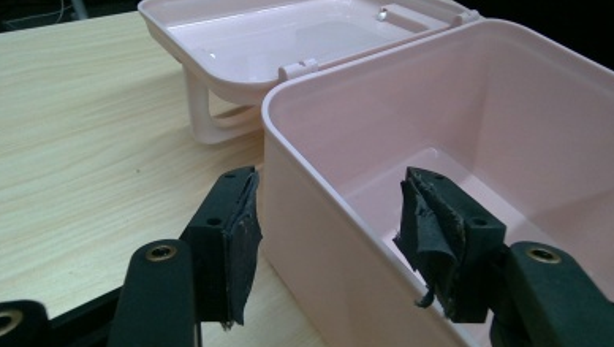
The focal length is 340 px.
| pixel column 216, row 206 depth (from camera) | 83 mm |
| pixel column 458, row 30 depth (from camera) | 235 mm |
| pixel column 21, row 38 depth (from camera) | 371 mm |
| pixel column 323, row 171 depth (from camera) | 251 mm |
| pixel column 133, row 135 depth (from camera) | 301 mm |
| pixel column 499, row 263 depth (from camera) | 75 mm |
